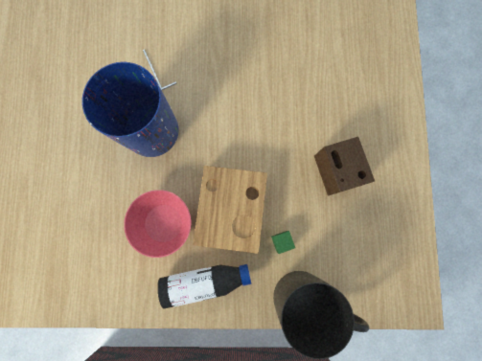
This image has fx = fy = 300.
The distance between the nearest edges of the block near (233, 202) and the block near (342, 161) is 8.7 centimeters.
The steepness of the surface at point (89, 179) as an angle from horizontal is 0 degrees.
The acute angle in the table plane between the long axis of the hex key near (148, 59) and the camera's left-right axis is 65 degrees.
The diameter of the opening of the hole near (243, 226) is 3.5 centimeters.
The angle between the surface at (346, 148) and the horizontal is 0 degrees.
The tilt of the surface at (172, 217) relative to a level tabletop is 0 degrees.
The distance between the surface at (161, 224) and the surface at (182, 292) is 11.1 centimeters.
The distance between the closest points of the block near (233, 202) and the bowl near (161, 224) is 0.7 centimeters.
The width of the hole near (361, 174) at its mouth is 1.2 centimeters.
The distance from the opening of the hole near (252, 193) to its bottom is 1.8 centimeters.
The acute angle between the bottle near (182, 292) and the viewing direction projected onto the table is 77 degrees.
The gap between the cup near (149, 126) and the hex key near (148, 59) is 2.5 centimeters.
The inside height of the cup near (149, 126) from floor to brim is 12.8 centimeters.
